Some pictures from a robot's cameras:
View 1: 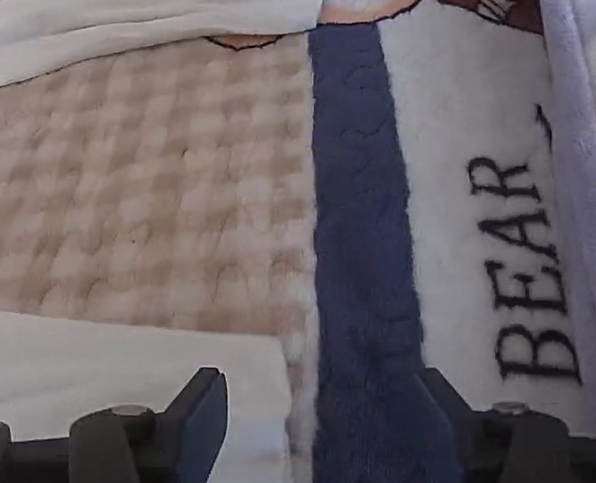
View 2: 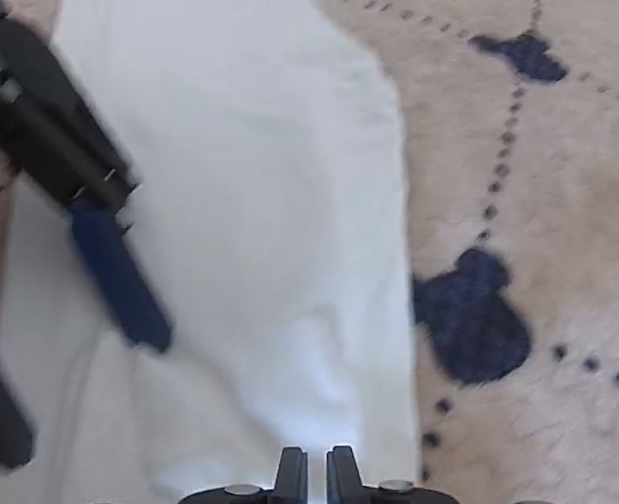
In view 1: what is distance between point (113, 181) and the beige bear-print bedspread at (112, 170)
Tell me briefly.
Going straight from point (113, 181) to the beige bear-print bedspread at (112, 170) covers 7 mm.
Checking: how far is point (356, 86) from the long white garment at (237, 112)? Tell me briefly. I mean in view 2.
The straight-line distance between point (356, 86) and the long white garment at (237, 112) is 61 mm.
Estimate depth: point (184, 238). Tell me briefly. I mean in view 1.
Point (184, 238) appears at a camera distance of 247 mm.
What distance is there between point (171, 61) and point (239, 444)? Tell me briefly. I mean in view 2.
The distance from point (171, 61) to point (239, 444) is 215 mm.
